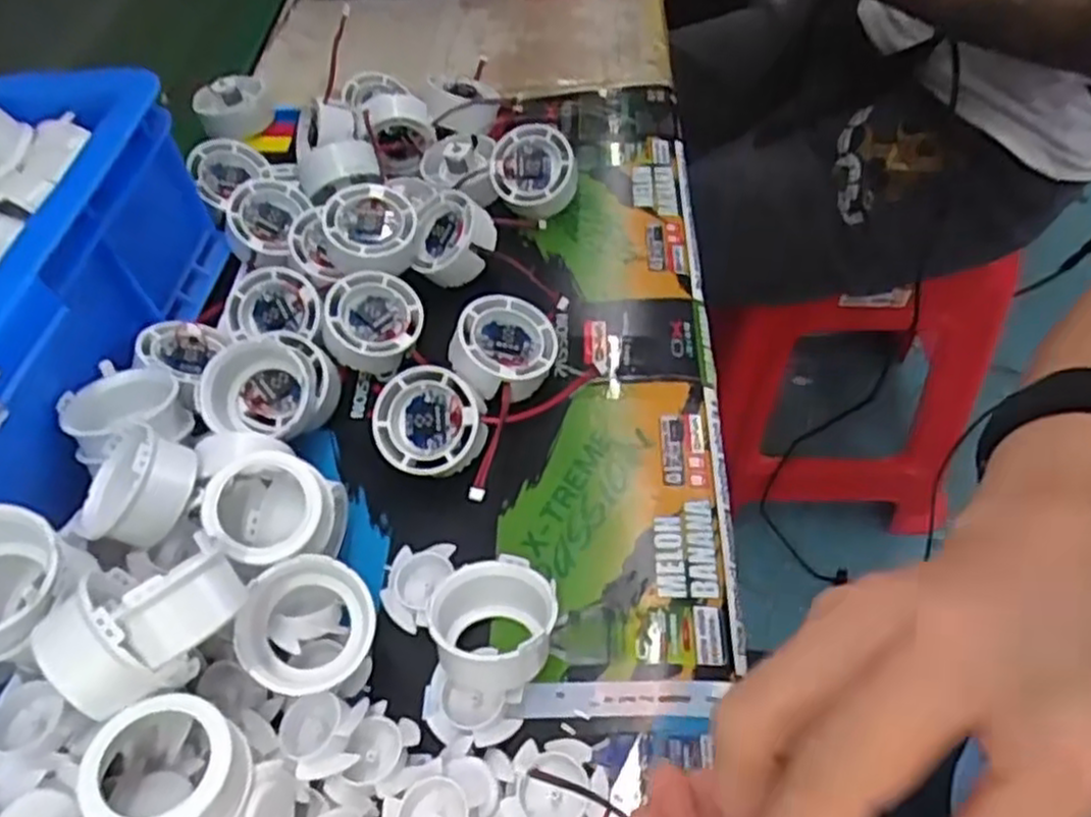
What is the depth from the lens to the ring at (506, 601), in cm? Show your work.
Opposite edges: (490, 560), (490, 693)
Real size across the view ≈ 5.8 cm
Apparent size = 693 − 560 = 133 px
Focal length ≈ 780 px
Depth = focal length × real size ÷ apparent size = 780 × 5.8 ÷ 133 = 34.0 cm
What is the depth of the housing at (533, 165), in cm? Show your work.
Opposite edges: (534, 123), (534, 219)
Real size across the view ≈ 6.4 cm
Apparent size = 219 − 123 = 96 px
Depth = focal length × real size ÷ apparent size = 780 × 6.4 ÷ 96 = 52.0 cm
